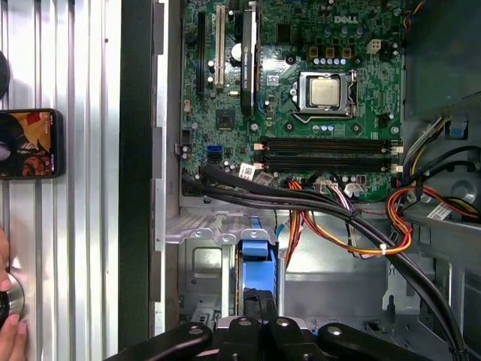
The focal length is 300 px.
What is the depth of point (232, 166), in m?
0.329
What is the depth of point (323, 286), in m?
0.349
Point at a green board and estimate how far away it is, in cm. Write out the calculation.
Pixel: (379, 78)
Opposite edges: (183, 87), (400, 87)
Size in pixels = 400 - 183 = 217 px
True size ≈ 24.3 cm
Distance = focal length × true size / size in pixels = 300 × 24.3 / 217 = 33.6 cm
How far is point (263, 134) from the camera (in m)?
0.330
